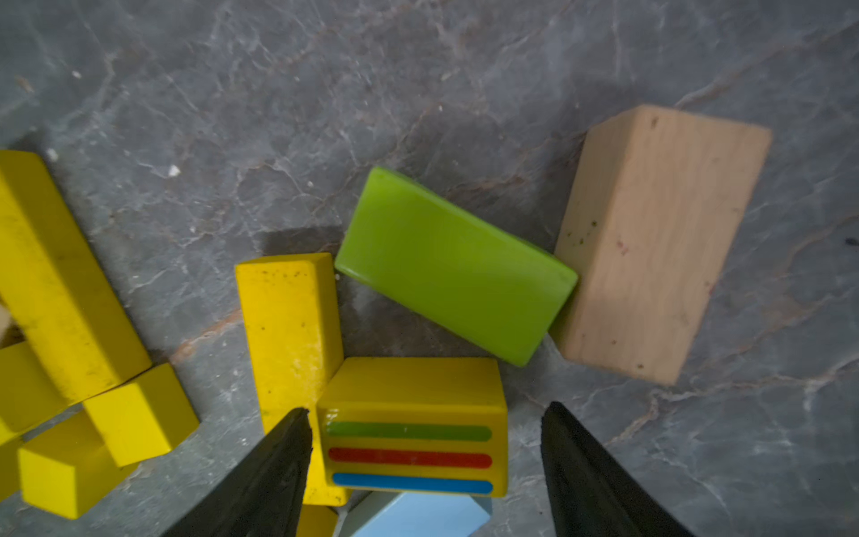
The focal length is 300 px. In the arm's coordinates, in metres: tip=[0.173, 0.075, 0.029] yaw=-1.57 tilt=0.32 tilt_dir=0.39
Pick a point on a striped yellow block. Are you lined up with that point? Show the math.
Striped yellow block: at (411, 445)
Where the gripper would land: (424, 431)
Gap right in the picture: about -0.003 m
Gap up in the picture: about 0.003 m
Picture right, in the arm's axes = (cos(yaw), sin(yaw)) = (cos(-1.57), sin(-1.57)) = (0.001, -1.000)
Picture up, in the arm's axes = (-sin(yaw), cos(yaw)) = (1.000, 0.001)
Move = gap right * picture right + gap up * picture up = -0.003 * (0.001, -1.000) + 0.003 * (1.000, 0.001) = (0.003, 0.003) m
Target = tip + move = (0.173, 0.075) + (0.003, 0.003) = (0.176, 0.078) m
Distance to move = sqrt(0.003^2 + 0.003^2) = 0.004 m
Lined up (within 0.02 m)? 0.004 < 0.02, so yes
